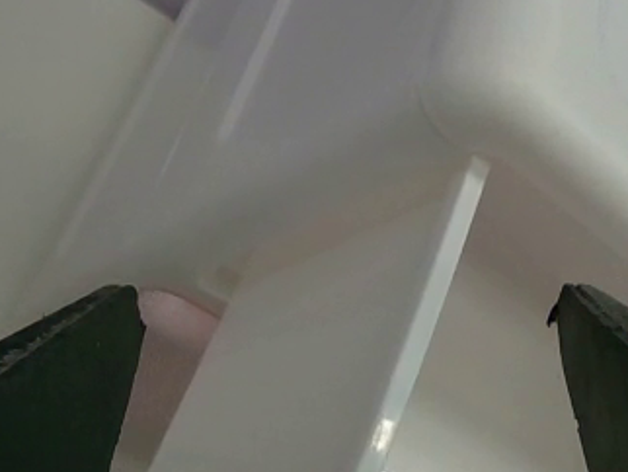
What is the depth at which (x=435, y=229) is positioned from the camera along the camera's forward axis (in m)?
0.22

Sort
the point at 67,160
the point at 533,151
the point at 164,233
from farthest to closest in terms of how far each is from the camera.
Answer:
the point at 67,160
the point at 164,233
the point at 533,151

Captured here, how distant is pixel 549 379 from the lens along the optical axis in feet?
1.58

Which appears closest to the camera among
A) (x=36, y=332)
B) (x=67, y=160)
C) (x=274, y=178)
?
(x=36, y=332)

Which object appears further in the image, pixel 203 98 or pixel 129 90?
pixel 129 90

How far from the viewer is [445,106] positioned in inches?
8.45

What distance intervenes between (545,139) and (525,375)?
288mm

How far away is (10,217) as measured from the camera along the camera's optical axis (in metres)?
0.60

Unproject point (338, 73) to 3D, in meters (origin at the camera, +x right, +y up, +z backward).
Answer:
(0.009, 0.061, -0.283)

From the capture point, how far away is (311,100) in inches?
11.52

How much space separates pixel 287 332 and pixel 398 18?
0.12 metres

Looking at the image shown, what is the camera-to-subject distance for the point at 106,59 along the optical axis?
2.255 feet

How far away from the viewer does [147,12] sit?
0.73 m

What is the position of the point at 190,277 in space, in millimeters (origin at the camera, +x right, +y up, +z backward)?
(-55, -19, -351)

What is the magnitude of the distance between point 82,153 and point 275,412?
0.46m

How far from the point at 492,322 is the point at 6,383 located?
0.39 m

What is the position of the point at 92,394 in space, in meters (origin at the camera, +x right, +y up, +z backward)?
(-0.036, -0.026, -0.130)

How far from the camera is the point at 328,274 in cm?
26.9

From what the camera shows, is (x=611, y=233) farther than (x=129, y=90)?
No

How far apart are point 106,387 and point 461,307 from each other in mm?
335

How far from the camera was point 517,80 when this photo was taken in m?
0.21

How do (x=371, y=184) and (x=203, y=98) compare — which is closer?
(x=371, y=184)

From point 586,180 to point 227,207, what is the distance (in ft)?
0.49
